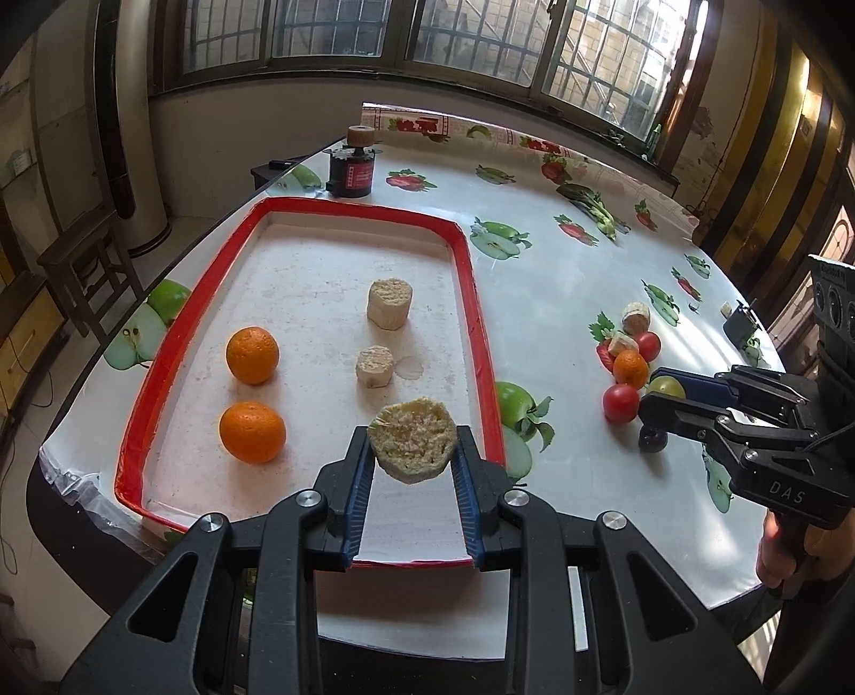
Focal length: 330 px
| the beige corn chunk width across | 2.8 centimeters. |
| estimated depth of the dark plum | 20.2 centimeters. |
| which nearer the red-rimmed tray or the cork lid | The red-rimmed tray. |
